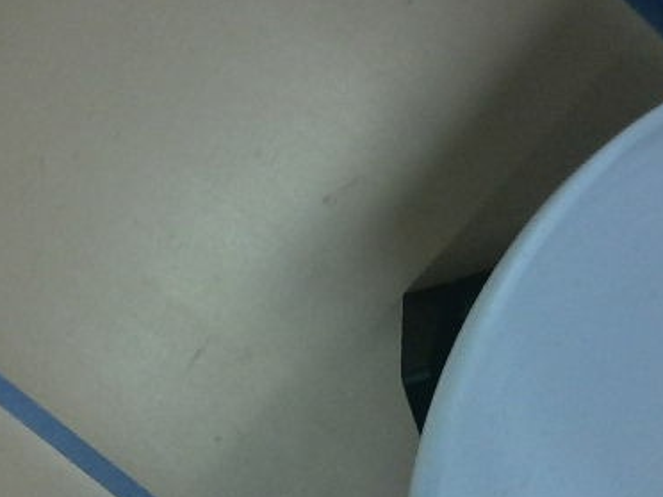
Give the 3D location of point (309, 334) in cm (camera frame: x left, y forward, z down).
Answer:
(0.7, 27.7, 2.9)

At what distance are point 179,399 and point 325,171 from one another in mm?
95

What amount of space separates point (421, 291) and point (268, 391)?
0.063m

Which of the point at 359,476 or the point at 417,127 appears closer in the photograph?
the point at 417,127

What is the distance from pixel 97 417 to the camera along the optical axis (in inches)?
11.43

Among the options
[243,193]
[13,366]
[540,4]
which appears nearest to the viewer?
[540,4]

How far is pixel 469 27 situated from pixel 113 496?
202 millimetres

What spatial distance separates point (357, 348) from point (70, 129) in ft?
0.385

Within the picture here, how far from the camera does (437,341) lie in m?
0.243

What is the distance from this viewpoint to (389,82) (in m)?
0.256

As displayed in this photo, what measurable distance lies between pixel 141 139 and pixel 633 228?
153 millimetres

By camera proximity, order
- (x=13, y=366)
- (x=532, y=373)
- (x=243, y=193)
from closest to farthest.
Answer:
1. (x=532, y=373)
2. (x=243, y=193)
3. (x=13, y=366)

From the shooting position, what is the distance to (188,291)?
277mm

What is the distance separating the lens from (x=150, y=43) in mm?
261

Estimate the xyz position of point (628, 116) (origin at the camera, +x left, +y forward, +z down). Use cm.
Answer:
(-9.0, 25.2, -4.0)

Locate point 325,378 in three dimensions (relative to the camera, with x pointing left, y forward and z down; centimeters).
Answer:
(0.2, 27.9, 4.4)

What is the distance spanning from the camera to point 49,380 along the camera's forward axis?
289mm

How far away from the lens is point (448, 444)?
0.566 ft

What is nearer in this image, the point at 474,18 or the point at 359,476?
the point at 474,18

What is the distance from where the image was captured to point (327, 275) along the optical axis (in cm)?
27.2

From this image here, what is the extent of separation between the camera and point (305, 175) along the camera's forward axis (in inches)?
10.44

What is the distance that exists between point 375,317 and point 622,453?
10.1 centimetres
